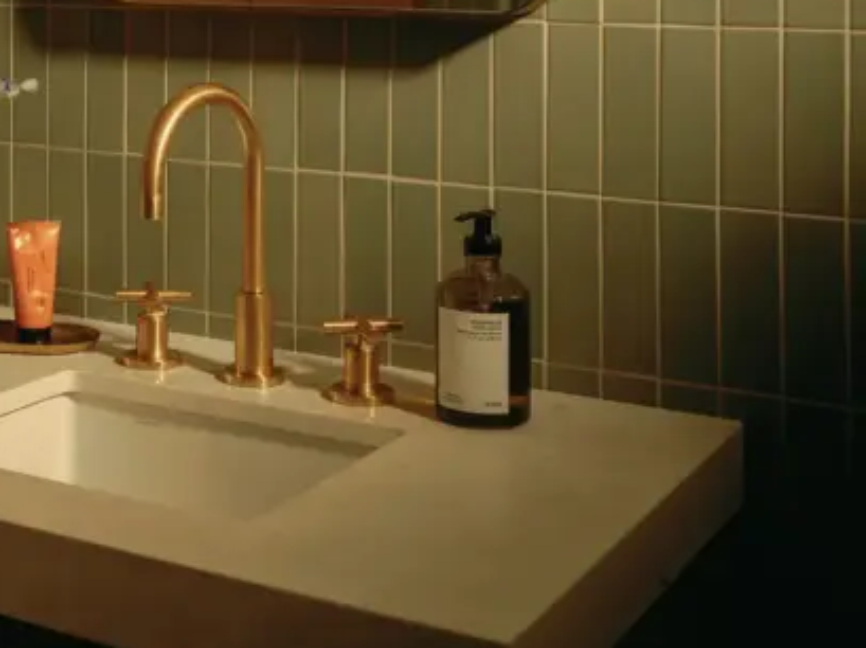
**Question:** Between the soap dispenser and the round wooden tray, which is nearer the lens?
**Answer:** The soap dispenser.

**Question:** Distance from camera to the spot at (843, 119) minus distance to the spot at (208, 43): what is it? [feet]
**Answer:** About -1.3 ft.

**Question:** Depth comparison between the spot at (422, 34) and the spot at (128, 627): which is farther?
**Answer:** The spot at (422, 34).

